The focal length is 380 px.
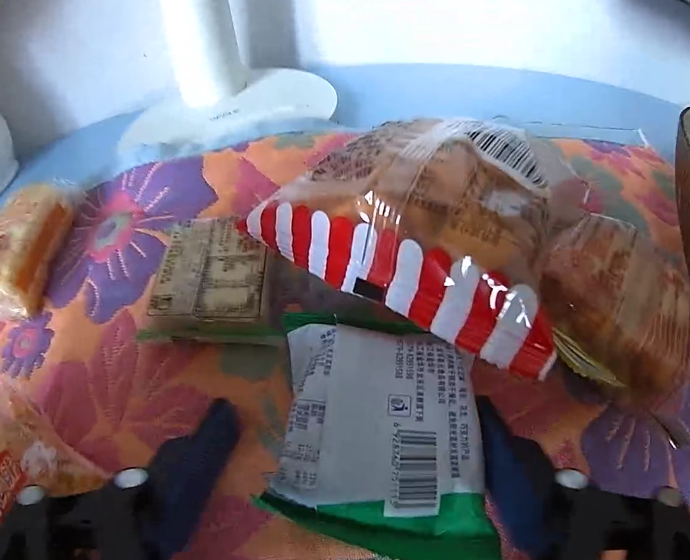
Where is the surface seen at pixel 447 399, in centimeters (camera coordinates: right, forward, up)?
(2.9, 10.1, -3.4)

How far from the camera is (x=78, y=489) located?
0.270 ft

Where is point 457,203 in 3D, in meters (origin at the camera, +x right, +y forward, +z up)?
(0.028, 0.092, 0.020)

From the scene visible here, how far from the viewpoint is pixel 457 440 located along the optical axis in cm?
9.3

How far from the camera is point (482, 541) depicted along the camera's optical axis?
7.4cm

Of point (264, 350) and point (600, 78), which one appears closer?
point (264, 350)

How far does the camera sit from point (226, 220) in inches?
5.76

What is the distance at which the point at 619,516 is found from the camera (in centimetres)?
5.2

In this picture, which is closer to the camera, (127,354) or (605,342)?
(605,342)

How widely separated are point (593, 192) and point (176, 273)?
21.9cm

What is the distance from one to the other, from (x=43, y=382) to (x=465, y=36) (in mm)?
417

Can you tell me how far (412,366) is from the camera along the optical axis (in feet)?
0.35

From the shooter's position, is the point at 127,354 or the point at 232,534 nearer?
the point at 232,534

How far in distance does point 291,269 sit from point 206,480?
0.262ft

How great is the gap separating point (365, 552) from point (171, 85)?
0.37 meters

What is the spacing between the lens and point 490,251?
0.09 meters

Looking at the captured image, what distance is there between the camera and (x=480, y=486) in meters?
0.08

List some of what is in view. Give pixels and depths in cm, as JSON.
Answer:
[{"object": "green-and-white packet", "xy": [383, 436], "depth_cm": 9.4}, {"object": "striped bag", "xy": [408, 277], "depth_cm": 9.7}]
